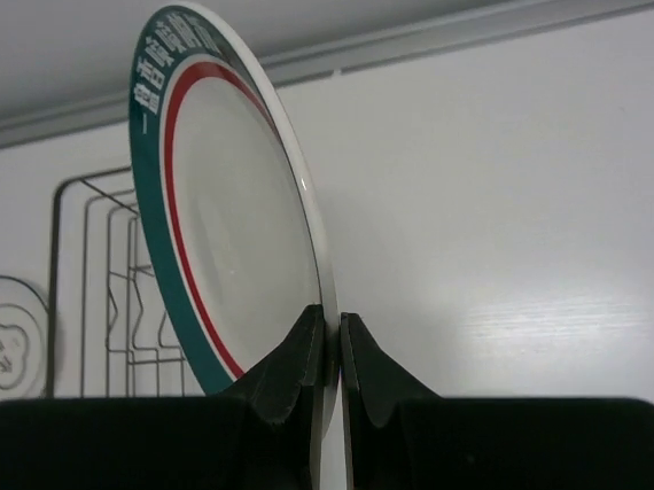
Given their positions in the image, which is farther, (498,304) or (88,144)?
(88,144)

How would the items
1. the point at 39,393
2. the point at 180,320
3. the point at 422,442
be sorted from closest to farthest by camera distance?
the point at 422,442 → the point at 180,320 → the point at 39,393

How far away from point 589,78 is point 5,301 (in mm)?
758

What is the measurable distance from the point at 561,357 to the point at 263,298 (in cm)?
34.3

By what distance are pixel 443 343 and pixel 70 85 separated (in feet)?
1.895

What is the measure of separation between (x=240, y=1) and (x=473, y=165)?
31.0cm

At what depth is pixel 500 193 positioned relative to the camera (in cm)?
46.7

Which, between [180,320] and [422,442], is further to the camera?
[180,320]

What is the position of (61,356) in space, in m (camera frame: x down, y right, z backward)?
(0.139, -0.332, -0.565)

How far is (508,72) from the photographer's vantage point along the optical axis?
49.0 centimetres

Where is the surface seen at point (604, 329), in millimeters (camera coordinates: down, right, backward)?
(81, 264, -418)

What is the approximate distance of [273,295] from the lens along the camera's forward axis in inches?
7.94

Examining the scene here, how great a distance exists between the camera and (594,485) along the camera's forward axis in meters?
0.029

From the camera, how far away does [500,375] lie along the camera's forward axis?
43.3 cm

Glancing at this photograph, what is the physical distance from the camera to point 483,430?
0.032m

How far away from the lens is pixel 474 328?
0.447 m

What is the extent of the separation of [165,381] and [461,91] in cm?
47.2

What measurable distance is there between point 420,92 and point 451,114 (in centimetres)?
4.5

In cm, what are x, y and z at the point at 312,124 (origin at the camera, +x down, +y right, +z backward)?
(-14.2, -1.7, -53.8)

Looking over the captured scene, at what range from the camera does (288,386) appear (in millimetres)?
84

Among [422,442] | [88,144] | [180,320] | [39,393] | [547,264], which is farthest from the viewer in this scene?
[88,144]

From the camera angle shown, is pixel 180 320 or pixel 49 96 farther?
pixel 49 96

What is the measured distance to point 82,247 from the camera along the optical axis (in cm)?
58.8
